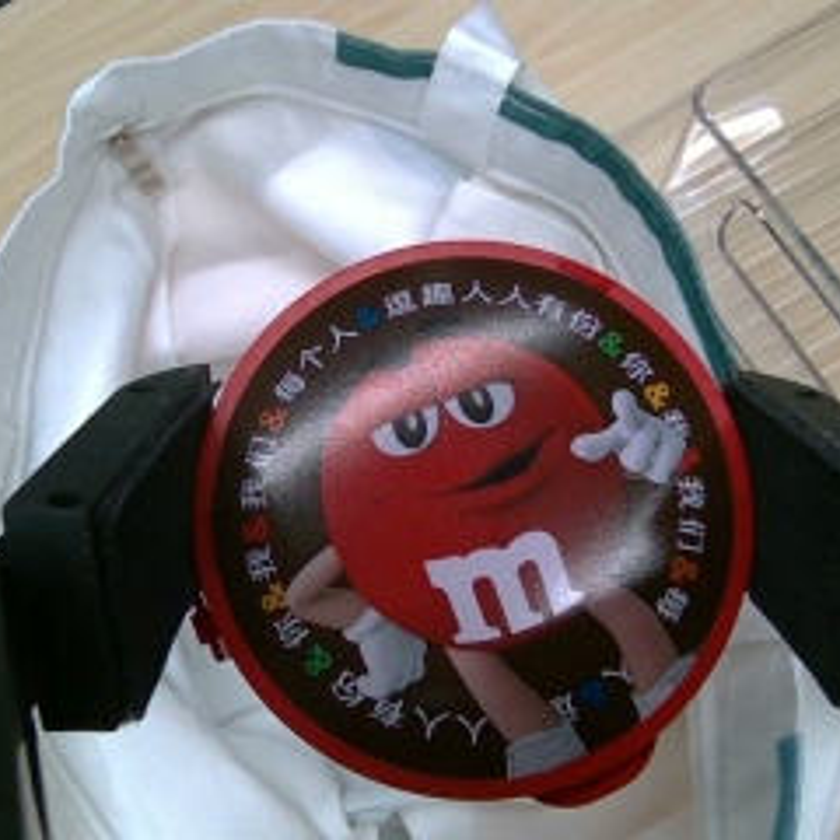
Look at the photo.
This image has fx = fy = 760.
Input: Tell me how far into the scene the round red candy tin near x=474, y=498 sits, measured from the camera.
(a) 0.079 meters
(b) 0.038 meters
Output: a
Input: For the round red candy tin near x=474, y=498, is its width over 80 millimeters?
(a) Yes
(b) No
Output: b
